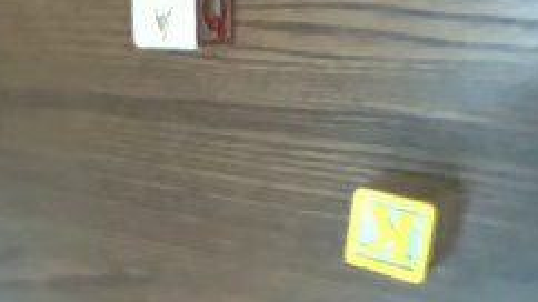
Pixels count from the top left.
Operator: If the camera rolled a full turn around its lens axis, which side of the image would the yellowish block near (392, 218) be on, right or left?
Robot: right
Operator: If you stood in front of the camera looking at it, would the yellowish block near (392, 218) be on your right?
Robot: no
